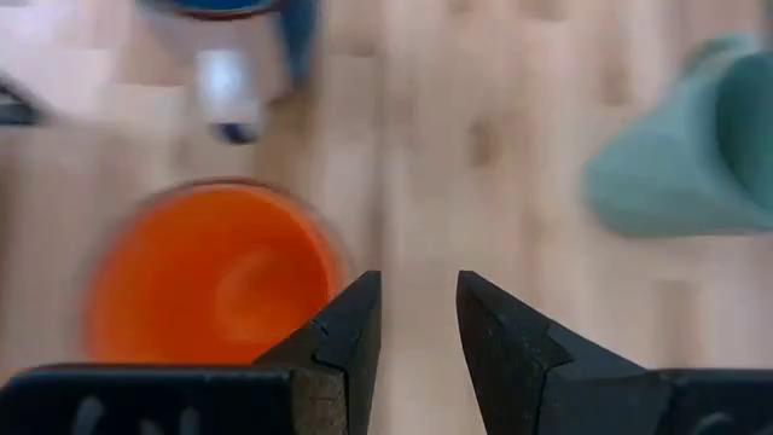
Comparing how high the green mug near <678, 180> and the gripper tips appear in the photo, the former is higher.
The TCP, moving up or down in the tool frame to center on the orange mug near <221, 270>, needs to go 1.4 in down.
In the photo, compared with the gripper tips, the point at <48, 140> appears higher.
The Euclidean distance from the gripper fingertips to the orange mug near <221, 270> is 5.1 in.
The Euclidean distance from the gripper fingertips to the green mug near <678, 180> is 6.2 in.
